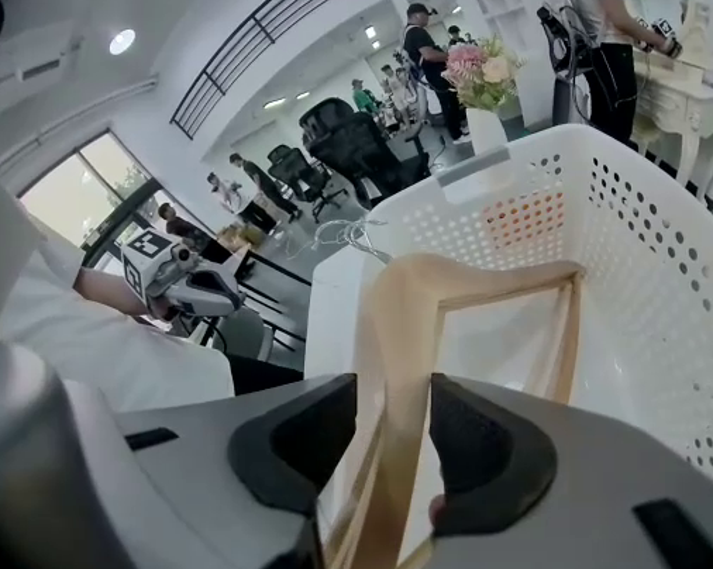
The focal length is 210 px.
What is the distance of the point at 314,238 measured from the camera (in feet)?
8.977

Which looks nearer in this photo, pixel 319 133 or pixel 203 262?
pixel 203 262

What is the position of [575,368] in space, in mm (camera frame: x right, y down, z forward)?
(266, 112, 174)

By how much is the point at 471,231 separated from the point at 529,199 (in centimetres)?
7.9

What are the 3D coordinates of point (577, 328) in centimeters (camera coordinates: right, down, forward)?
(28.2, 6.4, 18.9)

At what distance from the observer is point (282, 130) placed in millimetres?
4148

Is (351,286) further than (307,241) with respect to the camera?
No

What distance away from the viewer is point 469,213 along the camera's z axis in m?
0.215

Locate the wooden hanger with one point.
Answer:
(409, 289)

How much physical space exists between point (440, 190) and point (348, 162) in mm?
1206

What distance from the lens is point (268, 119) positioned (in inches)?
153.55

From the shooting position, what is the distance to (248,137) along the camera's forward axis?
13.606 feet

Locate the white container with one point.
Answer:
(670,317)

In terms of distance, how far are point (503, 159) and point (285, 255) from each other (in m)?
3.154

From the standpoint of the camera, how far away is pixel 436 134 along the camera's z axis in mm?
2528

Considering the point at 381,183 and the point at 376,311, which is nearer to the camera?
the point at 376,311

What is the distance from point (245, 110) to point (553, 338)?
18.630 feet

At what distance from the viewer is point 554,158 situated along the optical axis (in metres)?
0.138

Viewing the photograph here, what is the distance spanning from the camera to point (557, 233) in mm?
199
